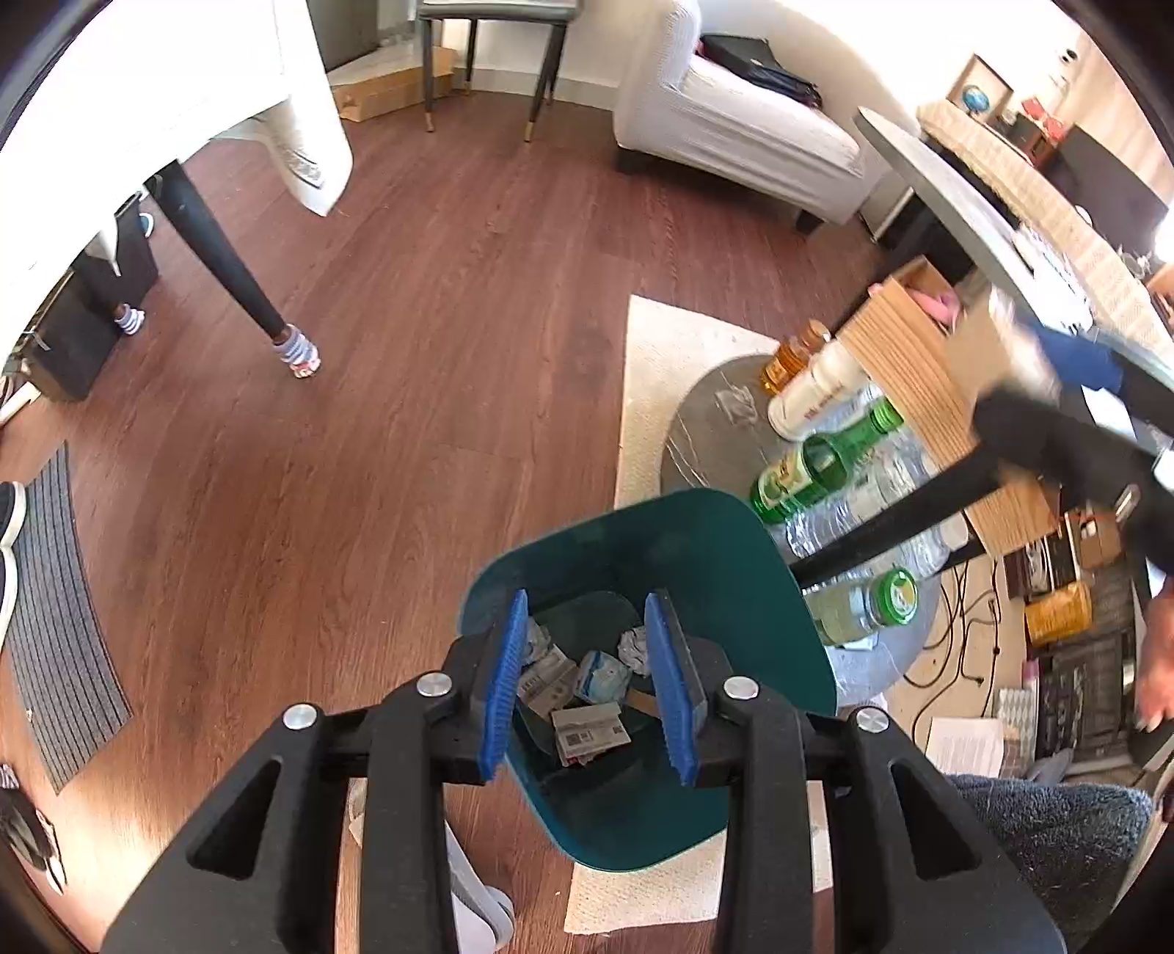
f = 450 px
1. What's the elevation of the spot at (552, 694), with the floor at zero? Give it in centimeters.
Roughly 3.0 cm.
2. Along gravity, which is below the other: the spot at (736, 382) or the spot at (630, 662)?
The spot at (630, 662).
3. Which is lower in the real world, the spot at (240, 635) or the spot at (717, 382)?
The spot at (240, 635).
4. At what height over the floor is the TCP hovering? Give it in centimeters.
Roughly 41.8 cm.
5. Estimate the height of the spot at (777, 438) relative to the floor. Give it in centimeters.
Roughly 13.7 cm.
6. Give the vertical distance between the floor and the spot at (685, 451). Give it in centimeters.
Roughly 13.4 cm.
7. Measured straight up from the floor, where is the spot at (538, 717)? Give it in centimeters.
Roughly 2.1 cm.
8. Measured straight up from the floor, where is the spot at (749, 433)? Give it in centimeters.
Roughly 13.6 cm.
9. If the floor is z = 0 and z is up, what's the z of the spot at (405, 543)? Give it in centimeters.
Roughly 0.0 cm.
